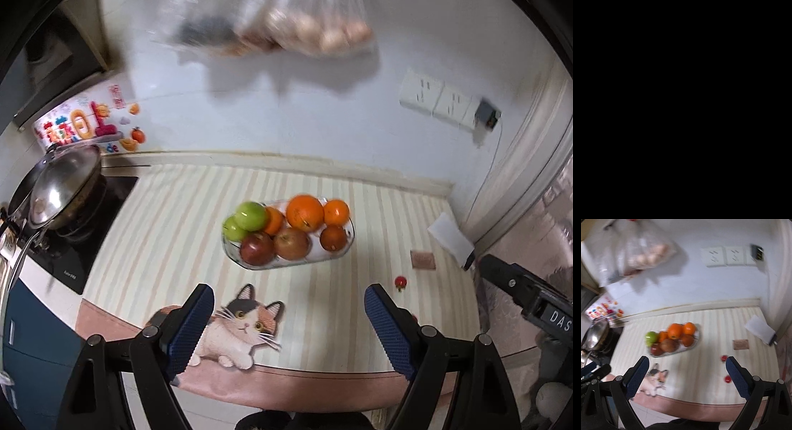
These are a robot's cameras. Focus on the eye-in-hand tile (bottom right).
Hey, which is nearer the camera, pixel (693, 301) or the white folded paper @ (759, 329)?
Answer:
white folded paper @ (759, 329)
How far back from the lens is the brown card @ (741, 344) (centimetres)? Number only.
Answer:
38.5
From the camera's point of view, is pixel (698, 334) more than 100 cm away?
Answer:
No.
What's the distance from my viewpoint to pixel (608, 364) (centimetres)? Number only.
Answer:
12.9
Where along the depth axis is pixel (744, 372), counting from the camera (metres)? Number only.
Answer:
0.072
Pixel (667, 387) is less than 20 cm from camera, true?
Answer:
No.
